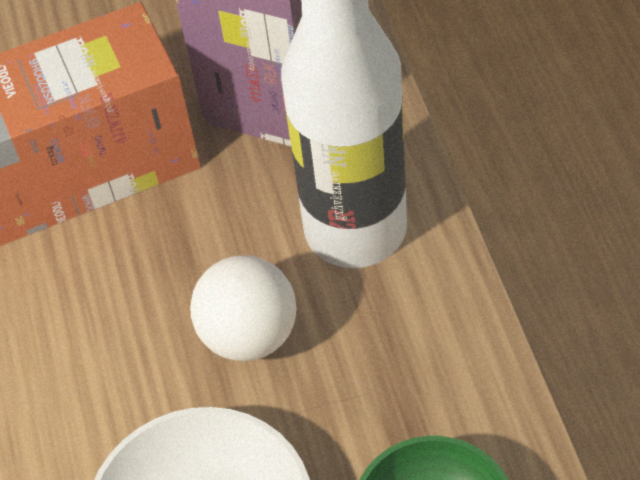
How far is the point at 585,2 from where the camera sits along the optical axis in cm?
209.2

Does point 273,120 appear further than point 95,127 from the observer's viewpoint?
Yes

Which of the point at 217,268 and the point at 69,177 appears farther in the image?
the point at 69,177

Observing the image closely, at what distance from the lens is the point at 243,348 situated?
752 millimetres

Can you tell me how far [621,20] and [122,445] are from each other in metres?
1.496

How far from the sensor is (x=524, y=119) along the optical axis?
198.3 cm

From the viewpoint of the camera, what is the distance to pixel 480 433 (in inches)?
29.65

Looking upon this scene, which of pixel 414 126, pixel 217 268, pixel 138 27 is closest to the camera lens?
pixel 217 268

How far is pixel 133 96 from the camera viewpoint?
30.95 inches

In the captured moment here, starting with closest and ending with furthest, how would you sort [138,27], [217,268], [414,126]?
[217,268] < [138,27] < [414,126]

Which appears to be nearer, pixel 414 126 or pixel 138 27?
pixel 138 27

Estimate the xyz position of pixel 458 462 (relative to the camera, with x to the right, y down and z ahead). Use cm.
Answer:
(7.0, 11.3, 73.1)

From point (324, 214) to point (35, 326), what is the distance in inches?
6.98

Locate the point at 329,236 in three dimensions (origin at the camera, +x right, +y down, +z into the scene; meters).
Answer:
(0.005, -0.002, 0.793)

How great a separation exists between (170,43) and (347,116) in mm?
252

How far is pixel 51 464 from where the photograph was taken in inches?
29.96

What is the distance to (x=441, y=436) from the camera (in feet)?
2.383

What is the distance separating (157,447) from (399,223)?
0.183 metres

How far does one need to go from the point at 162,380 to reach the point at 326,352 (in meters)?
0.091

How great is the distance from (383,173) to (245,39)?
0.378 feet

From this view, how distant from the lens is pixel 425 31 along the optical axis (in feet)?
6.836

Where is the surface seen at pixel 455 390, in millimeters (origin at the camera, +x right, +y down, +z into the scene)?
(72, 80, 768)

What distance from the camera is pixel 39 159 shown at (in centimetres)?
79.5
